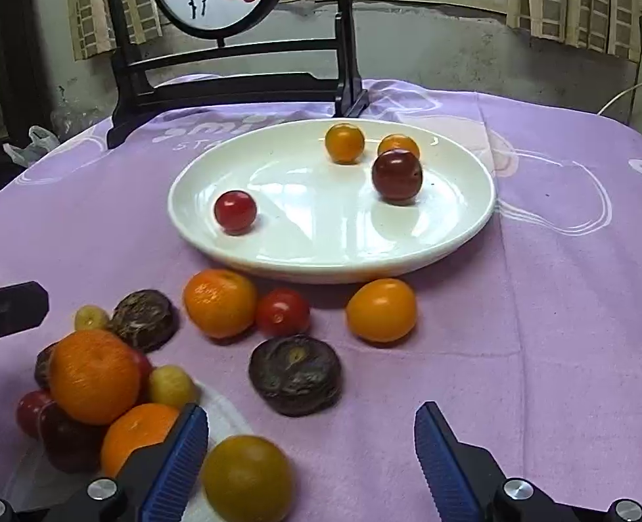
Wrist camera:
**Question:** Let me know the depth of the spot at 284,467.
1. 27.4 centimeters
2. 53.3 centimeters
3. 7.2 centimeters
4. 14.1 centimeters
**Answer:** 4

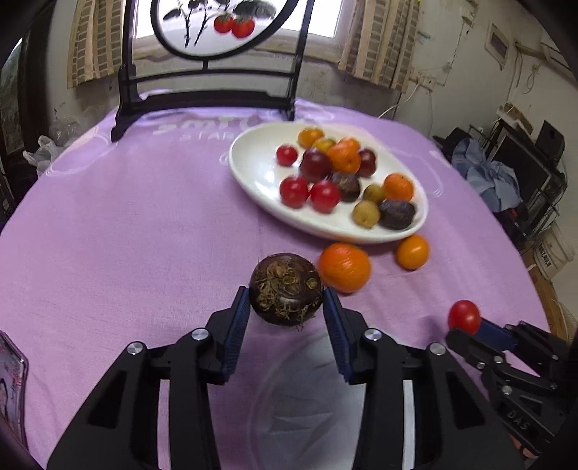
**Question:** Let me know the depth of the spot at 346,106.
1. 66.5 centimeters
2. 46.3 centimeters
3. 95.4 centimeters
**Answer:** 3

